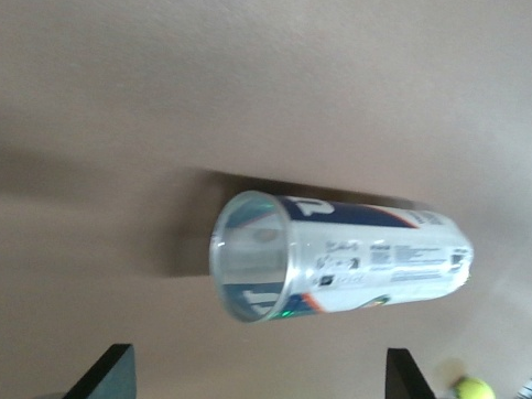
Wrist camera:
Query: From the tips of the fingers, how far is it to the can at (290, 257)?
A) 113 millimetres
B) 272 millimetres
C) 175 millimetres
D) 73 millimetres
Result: D
